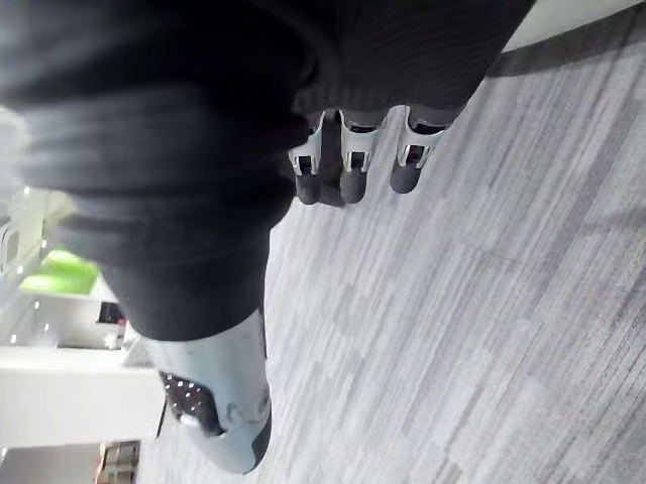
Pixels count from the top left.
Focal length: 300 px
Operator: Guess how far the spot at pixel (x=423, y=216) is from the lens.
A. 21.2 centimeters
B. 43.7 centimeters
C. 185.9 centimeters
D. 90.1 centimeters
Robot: D
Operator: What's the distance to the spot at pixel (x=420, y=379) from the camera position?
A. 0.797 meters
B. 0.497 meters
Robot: A
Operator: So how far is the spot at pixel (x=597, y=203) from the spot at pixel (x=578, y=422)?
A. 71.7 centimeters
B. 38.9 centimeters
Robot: B
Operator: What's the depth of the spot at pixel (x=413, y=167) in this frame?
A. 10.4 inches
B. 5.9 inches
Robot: B
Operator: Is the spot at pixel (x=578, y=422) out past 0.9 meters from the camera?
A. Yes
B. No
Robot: B
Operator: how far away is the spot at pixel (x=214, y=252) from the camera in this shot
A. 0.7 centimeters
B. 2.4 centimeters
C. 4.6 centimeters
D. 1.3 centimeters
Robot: C
